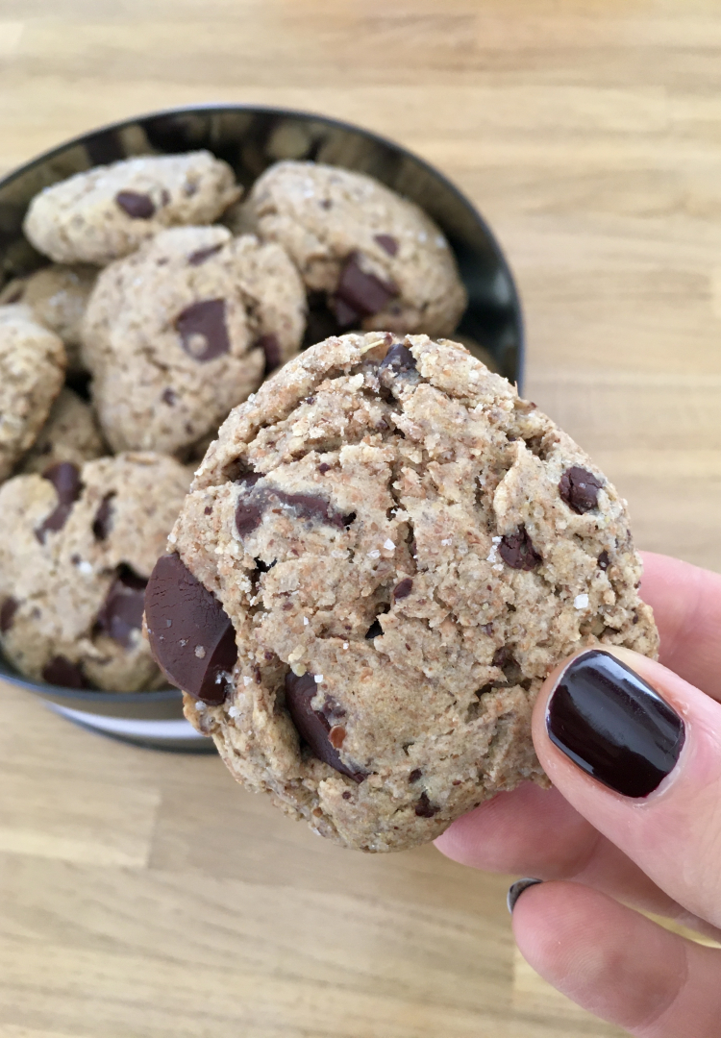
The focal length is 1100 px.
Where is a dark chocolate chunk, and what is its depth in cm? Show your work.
Location: (189, 631)
Opposite edges: (161, 556), (216, 704)
Span in the image = √((216 - 161)² + (704 - 556)²) = 158 px
Physical span ≈ 1.9 cm
Depth = focal length · physical span / span in the image = 1100 · 1.9 / 158 = 13.2 cm
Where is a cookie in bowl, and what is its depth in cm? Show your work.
Location: (188, 334)
Opposite edges: (103, 430), (271, 243)
Span in the image = √((271 - 103)² + (430 - 243)²) = 251 px
Physical span ≈ 5.0 cm
Depth = focal length · physical span / span in the image = 1100 · 5.0 / 251 = 21.9 cm
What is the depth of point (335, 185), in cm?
23.2
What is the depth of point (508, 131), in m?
0.283
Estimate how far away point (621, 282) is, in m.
0.264
